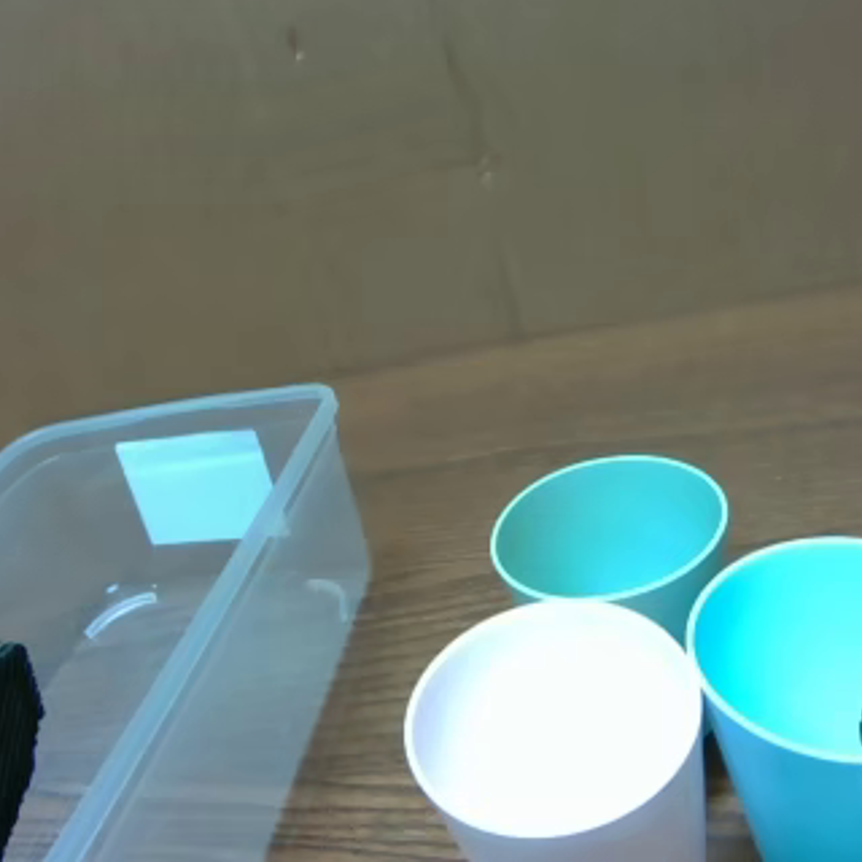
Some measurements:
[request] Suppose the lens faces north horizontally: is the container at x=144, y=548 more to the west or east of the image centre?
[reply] West
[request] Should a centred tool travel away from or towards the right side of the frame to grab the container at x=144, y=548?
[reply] Away from
